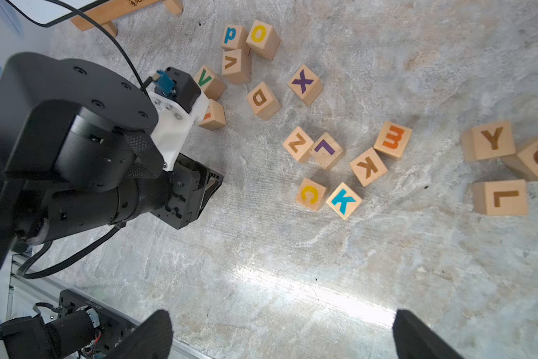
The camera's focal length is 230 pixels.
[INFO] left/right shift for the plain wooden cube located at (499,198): right: 19.5 cm
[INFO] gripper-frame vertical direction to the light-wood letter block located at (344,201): down
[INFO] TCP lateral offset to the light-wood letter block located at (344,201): right: 6.3 cm
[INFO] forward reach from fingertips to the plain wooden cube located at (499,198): 12.8 cm
